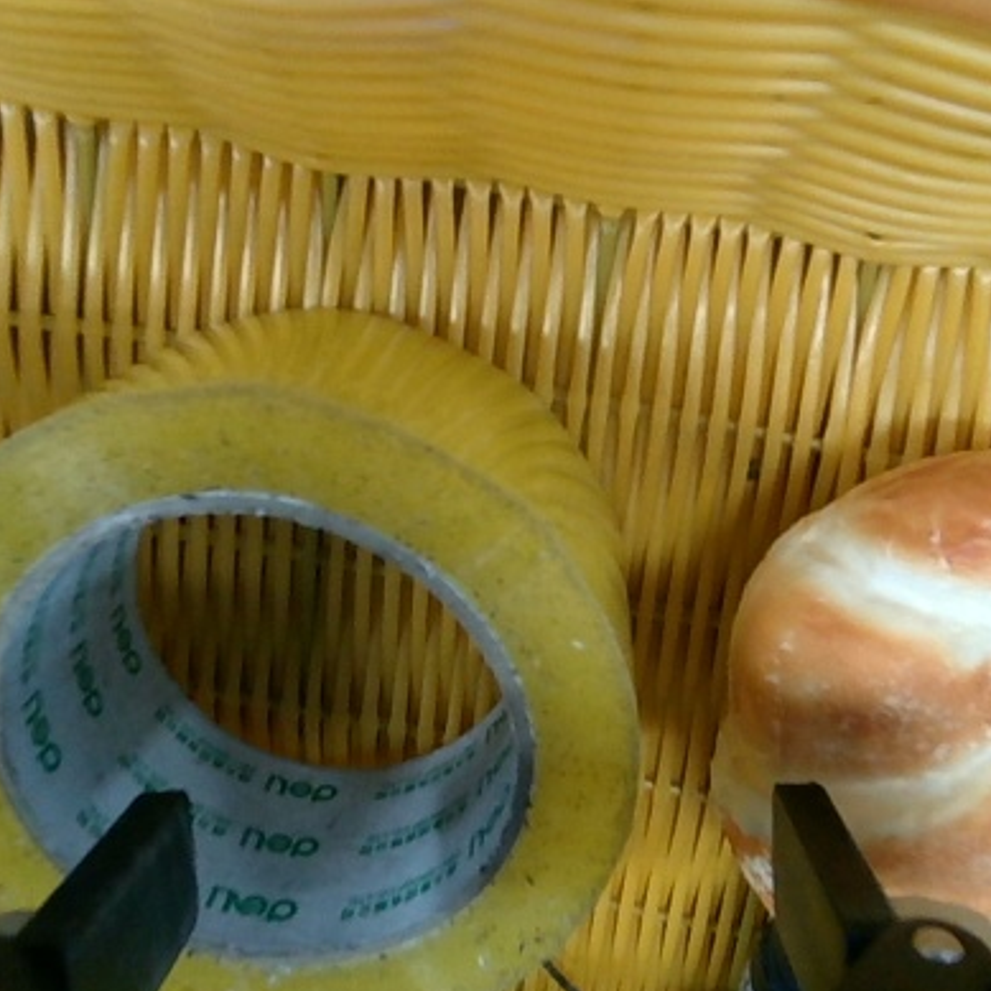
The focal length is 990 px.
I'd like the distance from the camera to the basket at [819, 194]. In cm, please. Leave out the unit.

14.0

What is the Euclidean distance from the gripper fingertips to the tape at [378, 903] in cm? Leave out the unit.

2.4

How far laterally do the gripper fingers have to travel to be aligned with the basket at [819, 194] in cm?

right 4.9

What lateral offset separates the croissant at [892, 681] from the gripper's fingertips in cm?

right 6.0

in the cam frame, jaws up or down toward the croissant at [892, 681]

up

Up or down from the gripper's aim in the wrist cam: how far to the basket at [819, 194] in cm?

up 9.7

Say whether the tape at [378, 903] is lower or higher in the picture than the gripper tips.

lower

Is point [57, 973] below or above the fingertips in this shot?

below

